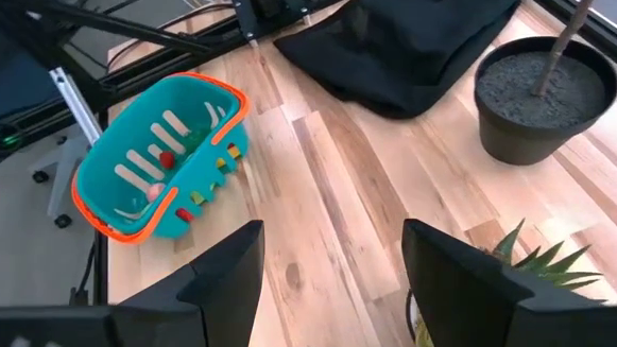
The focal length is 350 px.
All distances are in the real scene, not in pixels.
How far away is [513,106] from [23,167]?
2514 millimetres

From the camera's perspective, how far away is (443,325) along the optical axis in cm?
8.1

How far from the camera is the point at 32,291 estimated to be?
1.55 m

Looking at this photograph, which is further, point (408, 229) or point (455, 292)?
point (408, 229)

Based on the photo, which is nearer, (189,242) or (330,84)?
(189,242)

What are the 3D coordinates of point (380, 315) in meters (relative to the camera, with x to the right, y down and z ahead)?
(0.076, 0.151, 0.363)

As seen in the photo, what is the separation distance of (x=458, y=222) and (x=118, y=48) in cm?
76.0

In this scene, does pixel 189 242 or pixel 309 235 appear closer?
pixel 309 235

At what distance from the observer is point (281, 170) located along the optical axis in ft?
1.59

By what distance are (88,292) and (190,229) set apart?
155 millimetres

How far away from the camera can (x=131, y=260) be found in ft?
1.55

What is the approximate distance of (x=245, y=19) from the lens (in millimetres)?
631

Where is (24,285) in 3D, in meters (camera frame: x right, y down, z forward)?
(-1.323, 0.525, 1.571)

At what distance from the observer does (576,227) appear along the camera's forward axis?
358 millimetres

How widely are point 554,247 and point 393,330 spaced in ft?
0.56

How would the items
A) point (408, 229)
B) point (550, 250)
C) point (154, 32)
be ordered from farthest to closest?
point (154, 32) > point (550, 250) > point (408, 229)

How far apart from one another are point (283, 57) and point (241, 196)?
267 mm

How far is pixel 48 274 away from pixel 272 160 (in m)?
1.66

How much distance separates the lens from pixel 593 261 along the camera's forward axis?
0.34 metres

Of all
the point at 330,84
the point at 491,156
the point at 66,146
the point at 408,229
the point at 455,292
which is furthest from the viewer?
the point at 66,146

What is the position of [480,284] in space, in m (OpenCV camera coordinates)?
(0.033, 0.021, 0.066)

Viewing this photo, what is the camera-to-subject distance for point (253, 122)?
54.2 cm

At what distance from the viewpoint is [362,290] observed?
1.245 feet
